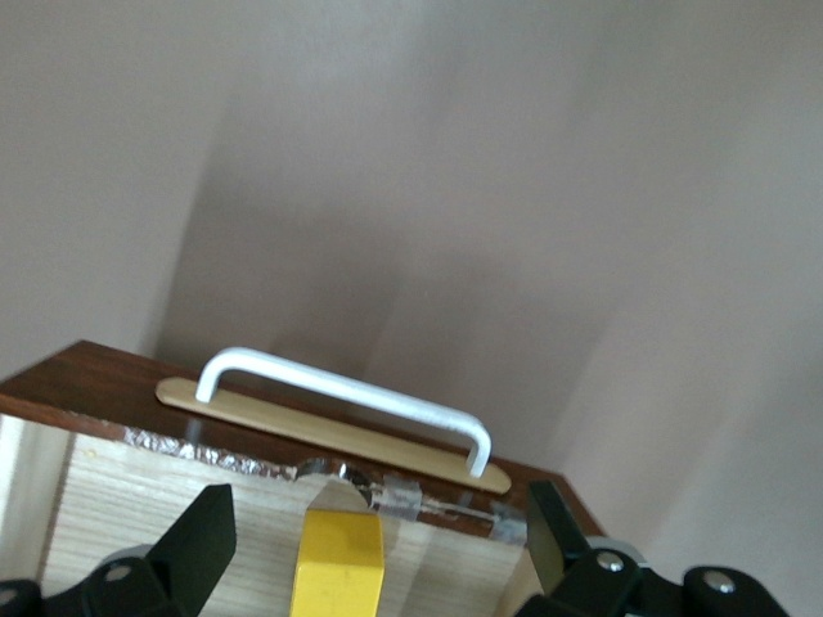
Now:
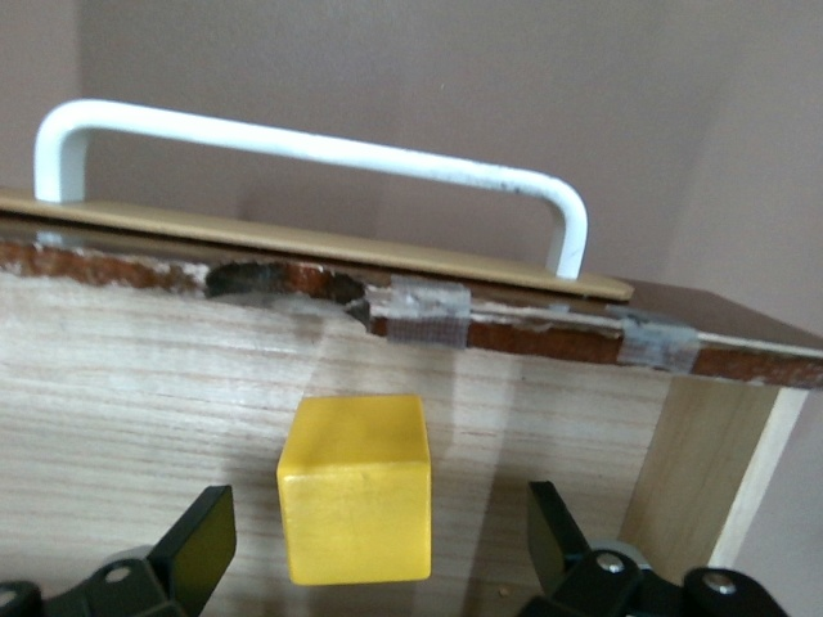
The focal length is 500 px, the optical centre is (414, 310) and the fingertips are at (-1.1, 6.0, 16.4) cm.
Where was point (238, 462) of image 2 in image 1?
[256, 542]
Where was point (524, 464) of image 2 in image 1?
[437, 566]
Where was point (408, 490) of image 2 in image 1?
[369, 584]
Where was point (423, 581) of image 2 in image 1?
out of view
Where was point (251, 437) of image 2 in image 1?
[268, 528]
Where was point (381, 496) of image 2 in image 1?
[353, 585]
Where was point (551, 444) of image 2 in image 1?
[456, 555]
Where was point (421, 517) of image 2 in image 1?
[373, 600]
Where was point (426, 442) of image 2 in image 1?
[382, 550]
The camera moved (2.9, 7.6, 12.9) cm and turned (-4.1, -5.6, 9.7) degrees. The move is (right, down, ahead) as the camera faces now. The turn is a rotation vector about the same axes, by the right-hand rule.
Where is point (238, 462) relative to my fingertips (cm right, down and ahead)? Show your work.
Match in image 1: (256, 542)
Lens distortion: small
With the camera's turn undone = (256, 542) rotated by (4.1, 5.6, -9.7) degrees = (348, 513)
Disparity in x = 348 - 238 = 110 px
Pixels from centre = 348 - 414 = -66 px
Depth = (focal length × move right - pixels from centre × move ahead) / disparity = (500 × 2.9 - (-66) × 12.9) / 110 = (1450 - (-851.4)) / 110 = 2301.4 / 110 = 20.9 cm
Right of the camera = (x - centre x) × depth / focal length = (238 - 414) × 20.9 / 500 = -7.4 cm
Down from the camera = (y - centre y) × depth / focal length = (462 - 310) × 20.9 / 500 = 6.4 cm
Offset = (right, down, depth) - fingertips = (-7.4, 6.4, 20.9) - (-1.1, 6.0, 16.4) = (-6.3, 0.4, 4.5) cm
If I closed now, would that point be between the fingertips? no
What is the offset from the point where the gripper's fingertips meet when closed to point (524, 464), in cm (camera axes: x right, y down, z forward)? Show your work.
Match in image 1: (437, 566)
Lens distortion: too large to triangulate
Depth ≈ 21.5 cm
Right of the camera = (x - centre x) × depth / focal length = (524 - 414) × 21.5 / 500 = 4.7 cm
Down from the camera = (y - centre y) × depth / focal length = (464 - 310) × 21.5 / 500 = 6.6 cm
Offset = (right, down, depth) - fingertips = (4.7, 6.6, 21.5) - (-1.1, 6.0, 16.4) = (5.8, 0.6, 5.1) cm
If I closed now, would that point be between the fingertips? no
